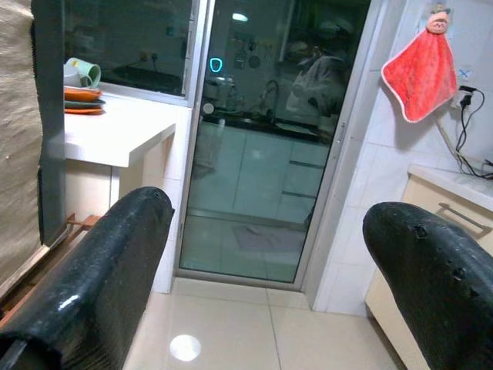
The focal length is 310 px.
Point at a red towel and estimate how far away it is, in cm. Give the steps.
Pixel: (420, 65)
Opposite edges: (406, 47), (454, 93)
Size in the image = √((454 − 406)² + (93 − 47)²) = 66 px
Actual size ≈ 22.8 cm
Distance = focal length × actual size / size in the image = 310 × 22.8 / 66 = 107.1 cm
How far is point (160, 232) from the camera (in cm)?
9.4
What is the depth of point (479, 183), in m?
1.045
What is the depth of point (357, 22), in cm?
116.9
